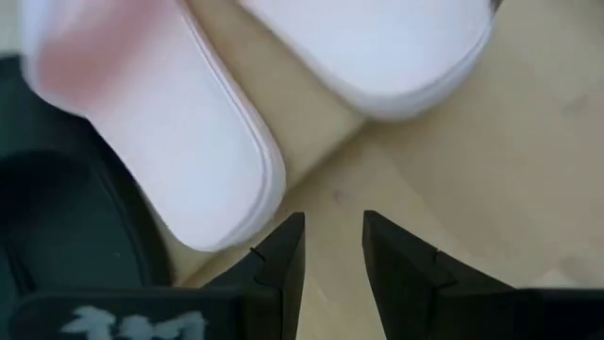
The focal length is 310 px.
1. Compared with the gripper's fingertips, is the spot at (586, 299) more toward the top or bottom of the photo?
bottom
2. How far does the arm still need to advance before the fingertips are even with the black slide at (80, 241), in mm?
67 millimeters
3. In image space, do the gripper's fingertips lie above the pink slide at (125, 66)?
no
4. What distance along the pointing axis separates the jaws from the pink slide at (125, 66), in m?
0.086 meters
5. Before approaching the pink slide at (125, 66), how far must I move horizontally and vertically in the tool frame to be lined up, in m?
left 0.112 meters, then up 0.051 meters
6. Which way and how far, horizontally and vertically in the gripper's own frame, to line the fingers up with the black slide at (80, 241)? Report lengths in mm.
left 151 millimeters, then down 53 millimeters
